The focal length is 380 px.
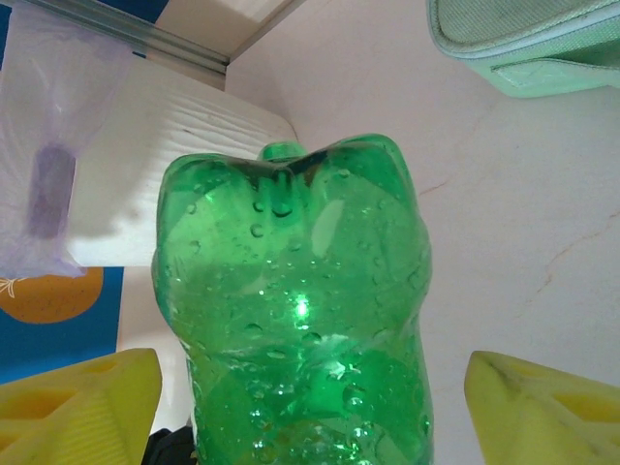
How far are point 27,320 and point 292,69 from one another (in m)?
0.541

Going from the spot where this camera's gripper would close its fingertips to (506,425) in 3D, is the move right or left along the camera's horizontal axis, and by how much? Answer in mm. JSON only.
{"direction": "right", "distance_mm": 39}

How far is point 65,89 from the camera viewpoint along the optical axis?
305mm

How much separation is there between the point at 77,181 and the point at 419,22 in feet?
1.108

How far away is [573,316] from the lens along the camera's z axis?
0.759 feet

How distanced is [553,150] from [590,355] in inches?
5.11

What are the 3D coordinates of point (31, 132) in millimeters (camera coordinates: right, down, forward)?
(-212, -77, 289)

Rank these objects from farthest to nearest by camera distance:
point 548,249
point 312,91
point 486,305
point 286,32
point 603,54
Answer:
1. point 286,32
2. point 312,91
3. point 486,305
4. point 548,249
5. point 603,54

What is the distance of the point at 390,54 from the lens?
1.239 feet

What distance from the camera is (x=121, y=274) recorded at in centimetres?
65.2

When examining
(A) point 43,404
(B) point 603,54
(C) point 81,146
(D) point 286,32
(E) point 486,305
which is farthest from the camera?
(D) point 286,32

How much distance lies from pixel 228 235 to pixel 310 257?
18mm

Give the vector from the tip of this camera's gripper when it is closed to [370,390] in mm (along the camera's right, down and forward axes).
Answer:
(13, 4, -4)

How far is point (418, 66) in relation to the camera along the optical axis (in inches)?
13.69

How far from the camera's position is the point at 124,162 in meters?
0.338

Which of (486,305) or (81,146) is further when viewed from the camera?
(81,146)

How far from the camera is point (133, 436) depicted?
0.082 meters

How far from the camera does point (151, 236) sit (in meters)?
0.388

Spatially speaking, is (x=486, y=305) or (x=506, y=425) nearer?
(x=506, y=425)

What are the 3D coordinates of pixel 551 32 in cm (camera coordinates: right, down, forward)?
(11.4, -9.3, 17.6)

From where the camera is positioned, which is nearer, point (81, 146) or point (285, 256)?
point (285, 256)

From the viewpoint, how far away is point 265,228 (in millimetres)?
81

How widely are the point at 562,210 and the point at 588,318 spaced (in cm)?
6.8

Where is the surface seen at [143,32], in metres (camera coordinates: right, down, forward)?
(-0.285, -0.347, 0.653)

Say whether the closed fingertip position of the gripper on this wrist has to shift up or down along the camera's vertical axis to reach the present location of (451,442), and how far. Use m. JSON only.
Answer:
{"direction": "down", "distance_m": 0.124}

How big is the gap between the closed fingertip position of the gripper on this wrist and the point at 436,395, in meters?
0.247

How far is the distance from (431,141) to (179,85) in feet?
0.853
